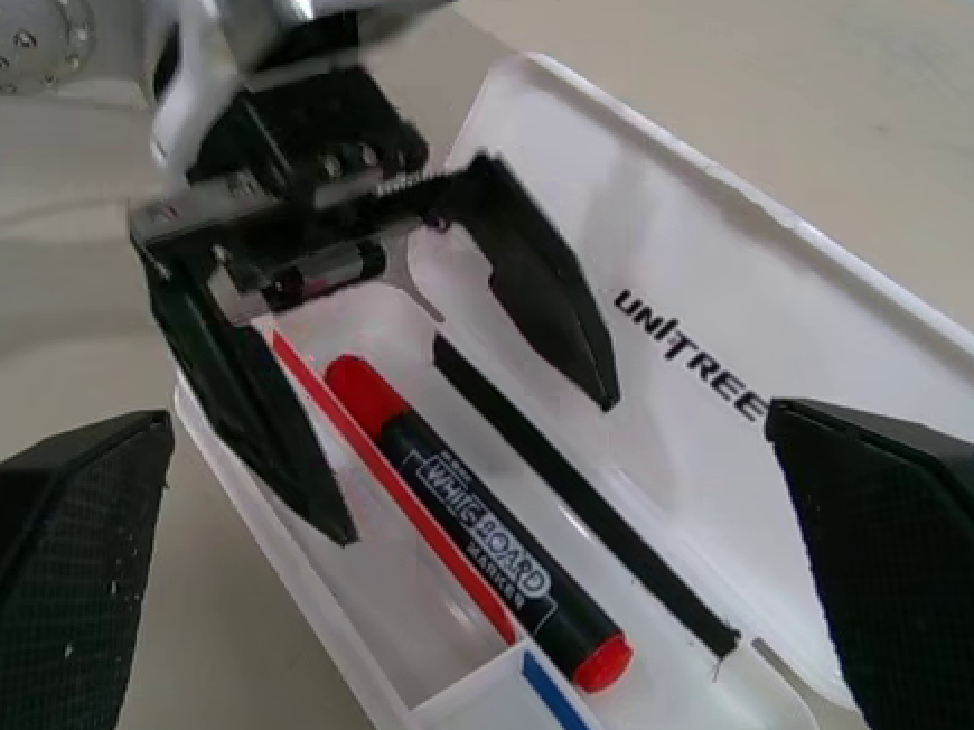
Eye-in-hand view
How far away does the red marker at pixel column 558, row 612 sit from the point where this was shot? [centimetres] 22.0 centimetres
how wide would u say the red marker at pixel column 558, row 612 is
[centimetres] 1.5 centimetres
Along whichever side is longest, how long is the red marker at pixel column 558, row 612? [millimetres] 121 millimetres
